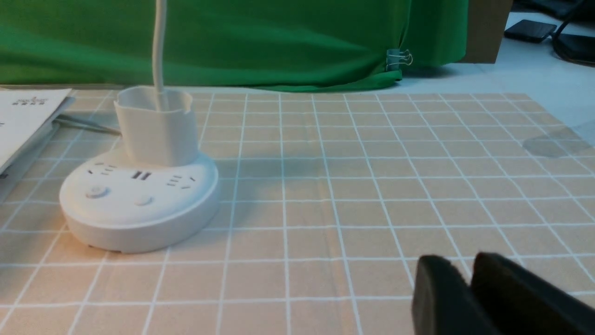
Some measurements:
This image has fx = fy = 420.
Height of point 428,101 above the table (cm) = 0.0
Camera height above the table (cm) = 24.8
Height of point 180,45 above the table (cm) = 5.7
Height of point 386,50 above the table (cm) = 5.5
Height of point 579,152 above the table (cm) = 0.0
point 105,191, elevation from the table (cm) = 3.4
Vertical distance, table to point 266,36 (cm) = 7.3
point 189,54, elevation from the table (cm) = 4.4
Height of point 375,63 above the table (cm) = 3.6
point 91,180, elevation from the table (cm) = 3.2
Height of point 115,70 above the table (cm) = 2.0
